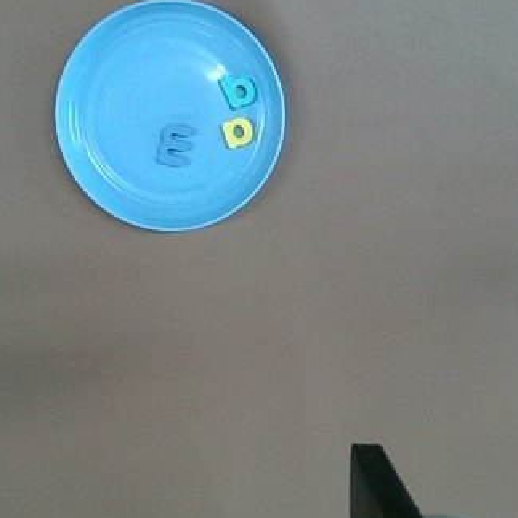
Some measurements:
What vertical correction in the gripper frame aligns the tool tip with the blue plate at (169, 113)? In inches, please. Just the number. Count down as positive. -5.0
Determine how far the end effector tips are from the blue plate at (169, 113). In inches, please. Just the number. 16.6
